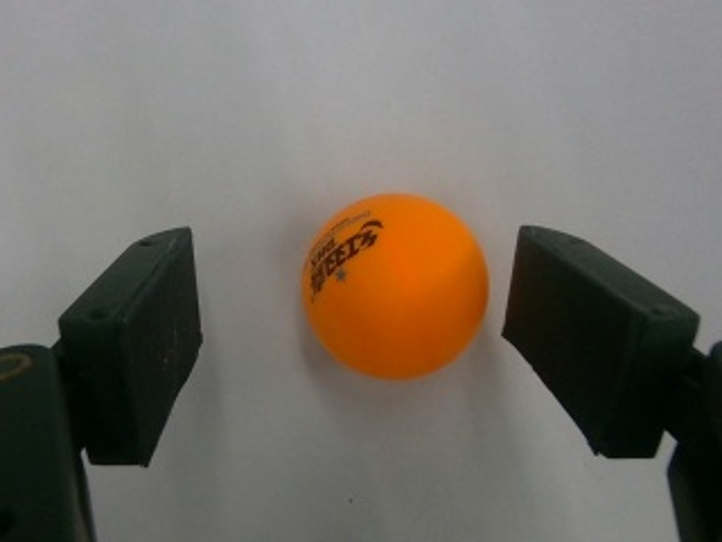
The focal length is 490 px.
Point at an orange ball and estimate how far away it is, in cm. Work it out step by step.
Pixel: (395, 283)
Edge pixels: (301, 286), (488, 286)
Size in pixels = 488 - 301 = 187 px
Actual size ≈ 3.8 cm
Distance = focal length · actual size / size in pixels = 490 · 3.8 / 187 = 10.0 cm
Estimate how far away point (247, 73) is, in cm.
13.2
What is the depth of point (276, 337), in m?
0.129
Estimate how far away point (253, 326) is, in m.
0.130
